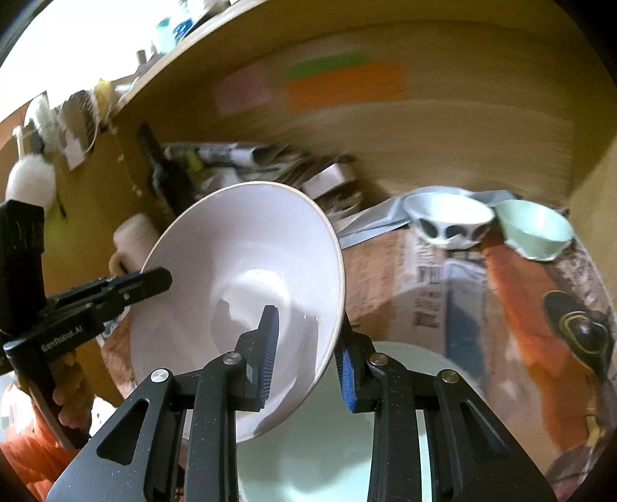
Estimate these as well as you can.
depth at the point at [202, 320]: 0.167 m.
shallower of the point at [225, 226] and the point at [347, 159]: The point at [225, 226].
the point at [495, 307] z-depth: 0.199 m.
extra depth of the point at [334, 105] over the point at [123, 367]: 0.075 m.
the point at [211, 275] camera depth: 0.177 m.
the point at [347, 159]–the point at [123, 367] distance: 0.506 m.
